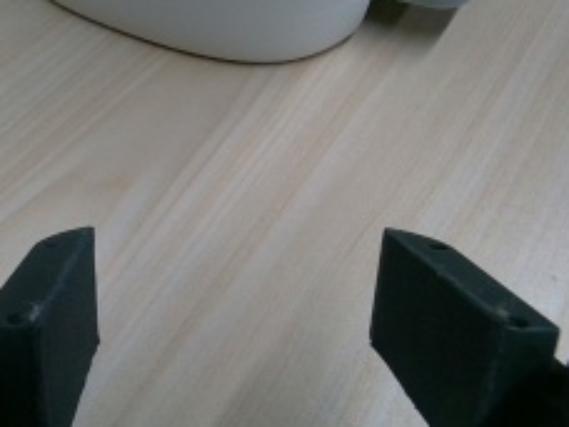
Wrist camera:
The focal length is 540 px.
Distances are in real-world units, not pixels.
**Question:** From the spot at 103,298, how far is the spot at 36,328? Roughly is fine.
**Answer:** approximately 0.09 m

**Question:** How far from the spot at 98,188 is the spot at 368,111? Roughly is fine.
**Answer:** approximately 0.10 m

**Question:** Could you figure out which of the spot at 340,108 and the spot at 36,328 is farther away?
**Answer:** the spot at 340,108

